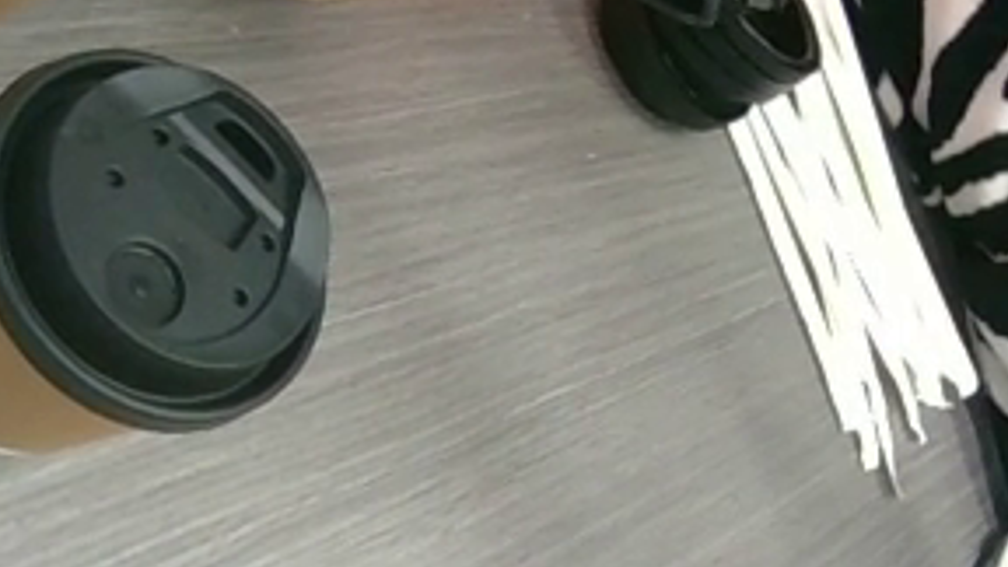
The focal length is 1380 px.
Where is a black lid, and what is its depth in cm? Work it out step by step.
Position in the image: (145, 208)
Edge pixels: (147, 57), (147, 428)
Apparent size = 428 - 57 = 371 px
Actual size ≈ 8.3 cm
Depth = focal length * actual size / apparent size = 1380 * 8.3 / 371 = 30.9 cm
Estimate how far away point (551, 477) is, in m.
0.522
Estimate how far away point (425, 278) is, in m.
0.501
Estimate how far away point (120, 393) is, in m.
0.297
